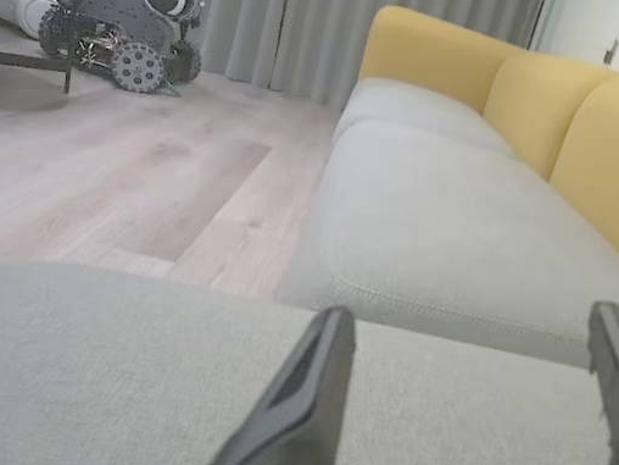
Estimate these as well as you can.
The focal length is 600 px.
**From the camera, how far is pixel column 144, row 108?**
Looks like 101in.

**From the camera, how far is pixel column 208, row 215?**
Looks like 65in.

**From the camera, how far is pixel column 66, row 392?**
Looks like 14in.

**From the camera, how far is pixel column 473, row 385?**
Looks like 17in.

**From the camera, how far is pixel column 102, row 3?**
Looks like 113in.

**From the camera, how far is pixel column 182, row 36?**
Looks like 119in.

